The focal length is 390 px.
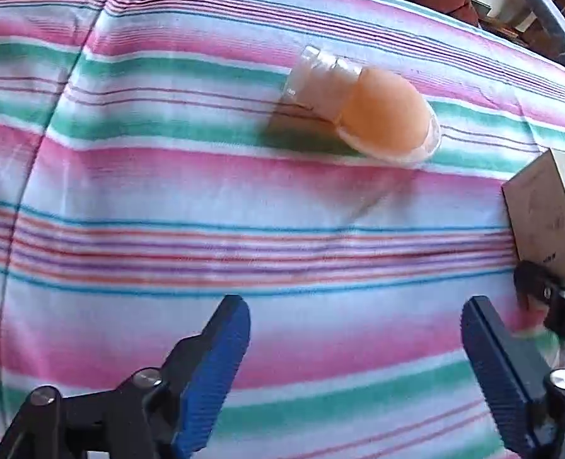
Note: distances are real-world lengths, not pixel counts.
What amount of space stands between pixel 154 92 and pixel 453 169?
7.48 inches

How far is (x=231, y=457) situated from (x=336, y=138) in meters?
0.17

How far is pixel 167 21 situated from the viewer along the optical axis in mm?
218

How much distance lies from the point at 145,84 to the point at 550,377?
0.22 meters

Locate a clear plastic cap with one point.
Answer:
(322, 83)

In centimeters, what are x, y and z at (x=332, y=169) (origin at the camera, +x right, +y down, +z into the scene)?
(2.6, -3.2, 20.5)

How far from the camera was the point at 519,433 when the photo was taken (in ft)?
0.20

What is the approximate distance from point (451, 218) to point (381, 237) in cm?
5.4

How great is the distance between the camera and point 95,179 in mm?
168

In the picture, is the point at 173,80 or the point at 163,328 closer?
the point at 163,328

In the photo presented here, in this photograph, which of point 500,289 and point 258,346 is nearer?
point 258,346

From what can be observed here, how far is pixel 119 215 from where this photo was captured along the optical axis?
164mm

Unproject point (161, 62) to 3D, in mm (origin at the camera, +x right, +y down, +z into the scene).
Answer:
(-74, -94, 204)

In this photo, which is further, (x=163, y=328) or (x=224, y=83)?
(x=224, y=83)

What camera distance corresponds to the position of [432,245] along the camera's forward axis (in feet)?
0.67

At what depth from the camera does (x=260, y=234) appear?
17.8cm

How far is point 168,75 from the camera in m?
0.20

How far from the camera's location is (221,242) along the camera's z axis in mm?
172
